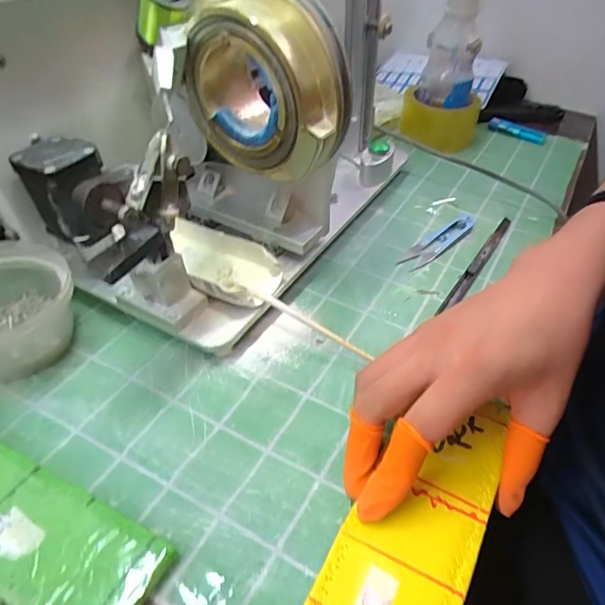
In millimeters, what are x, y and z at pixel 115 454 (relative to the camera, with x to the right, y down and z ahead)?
(-115, 96, 284)

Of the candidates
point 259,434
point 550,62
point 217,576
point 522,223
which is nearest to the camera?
point 217,576

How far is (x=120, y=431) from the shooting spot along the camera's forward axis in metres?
0.295

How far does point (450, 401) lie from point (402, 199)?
0.322m

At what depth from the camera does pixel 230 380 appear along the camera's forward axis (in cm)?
32.1

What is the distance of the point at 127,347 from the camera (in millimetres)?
347

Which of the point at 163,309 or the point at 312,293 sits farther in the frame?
the point at 312,293

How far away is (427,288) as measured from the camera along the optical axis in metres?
0.388

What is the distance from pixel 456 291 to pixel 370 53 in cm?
25.4

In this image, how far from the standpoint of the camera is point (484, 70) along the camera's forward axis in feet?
2.082

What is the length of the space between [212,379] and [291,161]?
0.523ft

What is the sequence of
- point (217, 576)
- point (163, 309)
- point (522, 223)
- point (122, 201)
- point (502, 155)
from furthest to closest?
point (502, 155), point (522, 223), point (163, 309), point (122, 201), point (217, 576)

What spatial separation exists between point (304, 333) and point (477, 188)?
0.298 metres

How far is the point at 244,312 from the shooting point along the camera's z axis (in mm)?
339

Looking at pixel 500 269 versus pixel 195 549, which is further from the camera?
pixel 500 269

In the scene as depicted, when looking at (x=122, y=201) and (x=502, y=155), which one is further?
(x=502, y=155)

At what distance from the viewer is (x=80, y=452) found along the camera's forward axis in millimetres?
285

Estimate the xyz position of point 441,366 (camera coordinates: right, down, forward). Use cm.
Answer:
(7.3, 3.4, 22.5)

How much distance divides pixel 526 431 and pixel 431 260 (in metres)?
0.213

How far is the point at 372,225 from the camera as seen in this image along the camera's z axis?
45.9cm

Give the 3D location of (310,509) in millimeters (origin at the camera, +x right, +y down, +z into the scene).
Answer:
(5, 122, 252)

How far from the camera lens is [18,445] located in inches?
11.41

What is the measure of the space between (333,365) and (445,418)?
0.127 metres
